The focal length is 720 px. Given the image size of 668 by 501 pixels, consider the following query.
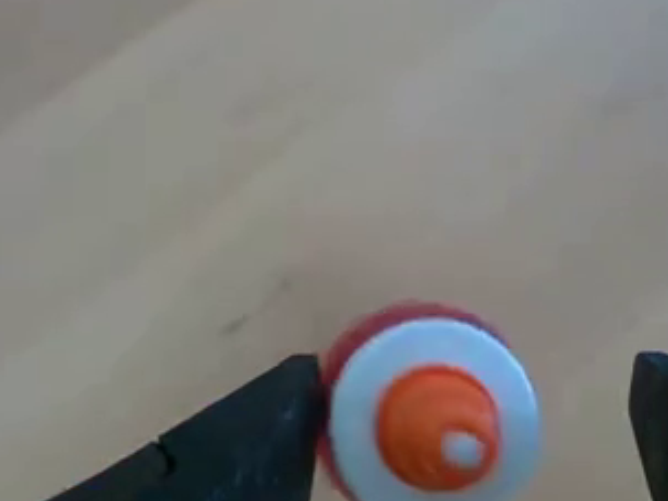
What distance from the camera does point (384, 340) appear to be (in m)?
0.095

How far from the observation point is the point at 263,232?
18.4cm

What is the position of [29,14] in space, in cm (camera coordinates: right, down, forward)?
(-7.5, -5.9, 18.4)

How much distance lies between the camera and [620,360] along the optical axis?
0.187 meters

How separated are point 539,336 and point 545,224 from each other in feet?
0.099

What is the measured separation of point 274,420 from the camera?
83 millimetres

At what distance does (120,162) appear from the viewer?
0.183 m

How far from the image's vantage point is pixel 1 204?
0.181m

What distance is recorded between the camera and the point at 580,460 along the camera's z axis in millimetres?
184

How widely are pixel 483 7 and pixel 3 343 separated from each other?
15.0cm

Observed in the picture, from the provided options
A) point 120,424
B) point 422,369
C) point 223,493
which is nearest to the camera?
point 223,493

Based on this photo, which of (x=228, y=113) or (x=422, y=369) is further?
(x=228, y=113)

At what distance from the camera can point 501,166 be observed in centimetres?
18.9

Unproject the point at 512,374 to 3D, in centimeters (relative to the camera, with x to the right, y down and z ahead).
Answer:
(2.4, 1.7, 9.4)

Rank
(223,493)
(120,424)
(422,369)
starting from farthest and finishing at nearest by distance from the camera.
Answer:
(120,424)
(422,369)
(223,493)

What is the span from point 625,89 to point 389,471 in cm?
14.4

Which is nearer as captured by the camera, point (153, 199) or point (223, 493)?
point (223, 493)

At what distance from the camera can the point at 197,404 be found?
0.590 ft

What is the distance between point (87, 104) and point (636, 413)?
14.7 centimetres

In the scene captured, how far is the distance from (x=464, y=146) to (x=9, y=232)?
4.57 inches

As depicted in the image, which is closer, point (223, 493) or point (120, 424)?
point (223, 493)

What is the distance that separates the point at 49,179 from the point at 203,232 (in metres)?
0.040

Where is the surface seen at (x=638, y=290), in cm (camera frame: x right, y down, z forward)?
(8.3, 1.1, 18.9)
